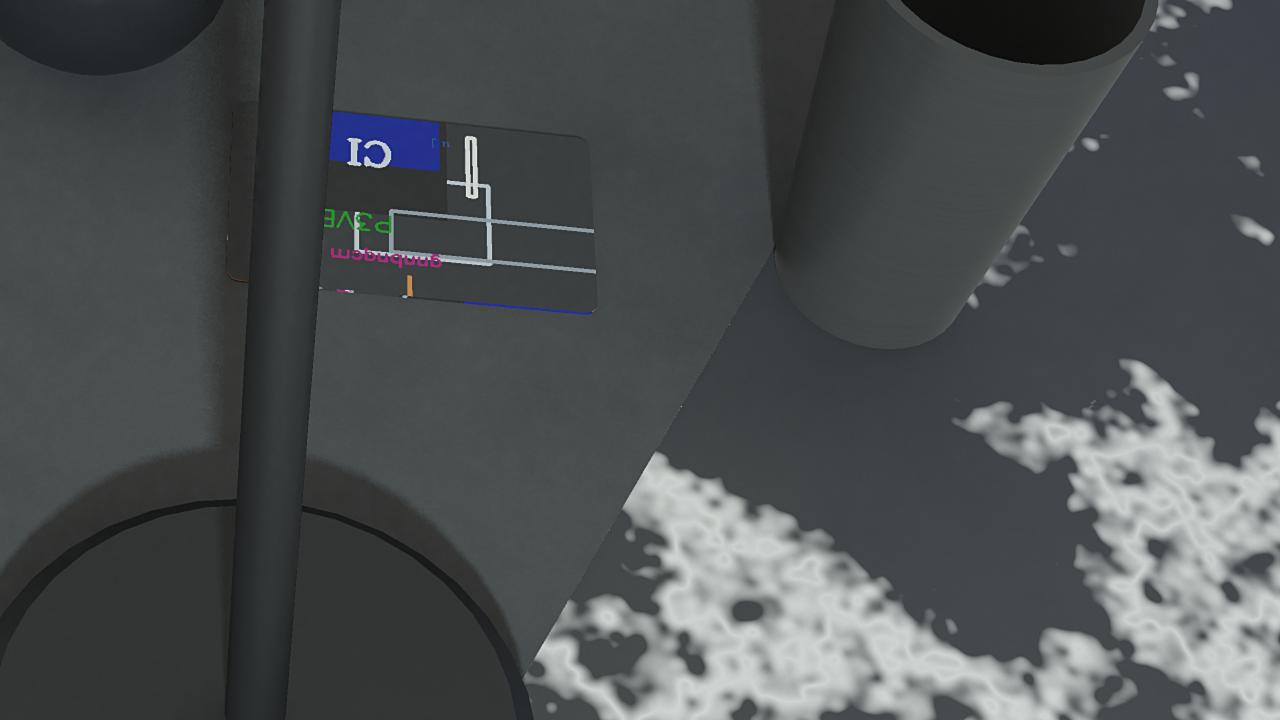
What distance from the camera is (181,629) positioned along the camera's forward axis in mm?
579

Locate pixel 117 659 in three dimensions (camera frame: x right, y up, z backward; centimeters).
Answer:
(-10.3, -5.9, -57.2)

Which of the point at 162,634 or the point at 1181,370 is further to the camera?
the point at 1181,370

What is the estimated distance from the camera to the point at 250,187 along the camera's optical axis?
0.674 metres

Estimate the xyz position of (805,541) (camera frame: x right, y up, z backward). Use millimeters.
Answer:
(37, -40, -649)

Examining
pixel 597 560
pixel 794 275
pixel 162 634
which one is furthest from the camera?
pixel 794 275

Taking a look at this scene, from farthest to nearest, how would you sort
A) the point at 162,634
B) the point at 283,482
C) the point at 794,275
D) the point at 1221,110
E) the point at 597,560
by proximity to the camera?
the point at 1221,110
the point at 794,275
the point at 597,560
the point at 162,634
the point at 283,482

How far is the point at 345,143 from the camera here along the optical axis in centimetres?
68.8

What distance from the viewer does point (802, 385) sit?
67.6 cm

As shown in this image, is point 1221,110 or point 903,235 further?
point 1221,110

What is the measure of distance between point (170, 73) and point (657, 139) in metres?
0.119

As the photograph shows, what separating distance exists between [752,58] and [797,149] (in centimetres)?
3.1

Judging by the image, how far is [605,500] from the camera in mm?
643

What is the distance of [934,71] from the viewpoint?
0.604 metres

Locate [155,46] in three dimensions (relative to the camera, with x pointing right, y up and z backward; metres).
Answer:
(-0.110, 0.071, -0.658)

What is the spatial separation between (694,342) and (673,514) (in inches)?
1.94

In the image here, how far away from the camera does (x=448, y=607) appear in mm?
596

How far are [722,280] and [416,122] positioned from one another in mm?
83

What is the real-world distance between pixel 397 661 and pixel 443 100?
0.172m

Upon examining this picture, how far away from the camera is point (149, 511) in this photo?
600mm

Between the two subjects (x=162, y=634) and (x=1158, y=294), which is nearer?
(x=162, y=634)

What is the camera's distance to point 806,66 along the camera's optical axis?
0.738 metres
